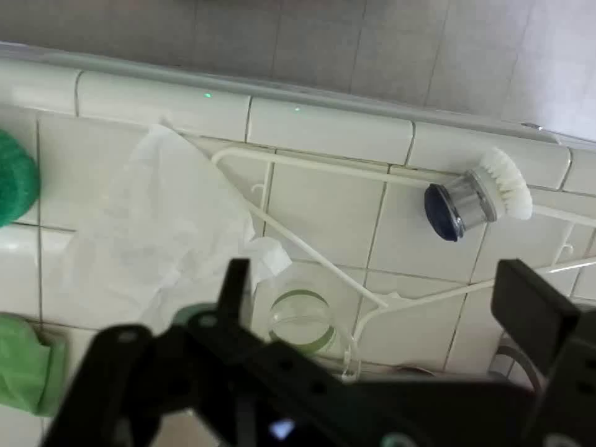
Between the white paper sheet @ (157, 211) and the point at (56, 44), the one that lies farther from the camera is the point at (56, 44).
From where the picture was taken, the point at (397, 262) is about 48 centimeters away.
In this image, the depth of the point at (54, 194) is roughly 44 centimeters.
